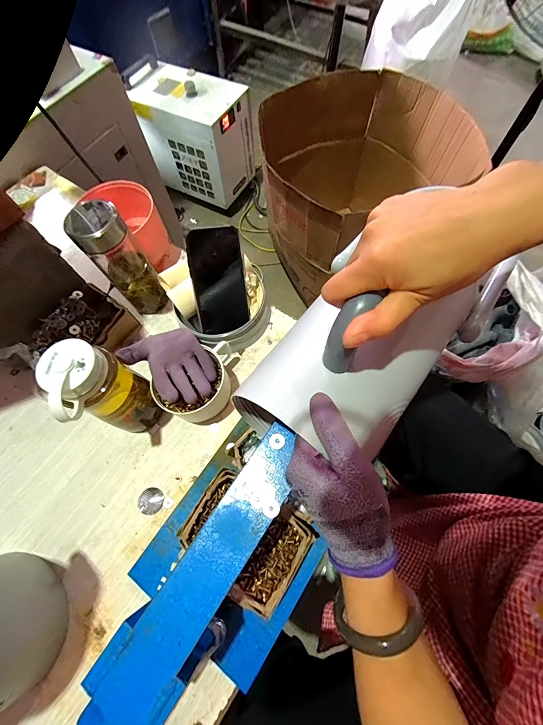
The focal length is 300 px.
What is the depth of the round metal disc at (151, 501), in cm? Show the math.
Edge pixels: (151, 487), (151, 515)
Actual size ≈ 4.2 cm
Apparent size = 515 - 487 = 28 px
Distance from the camera = focal length · actual size / apparent size = 300 · 4.2 / 28 = 45.0 cm
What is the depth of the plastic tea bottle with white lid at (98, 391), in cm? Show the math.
Edge pixels: (35, 375), (151, 393)
Actual size ≈ 16.1 cm
Apparent size = √((151 - 35)² + (393 - 375)²) = 117 px
Distance from the camera = focal length · actual size / apparent size = 300 · 16.1 / 117 = 41.3 cm
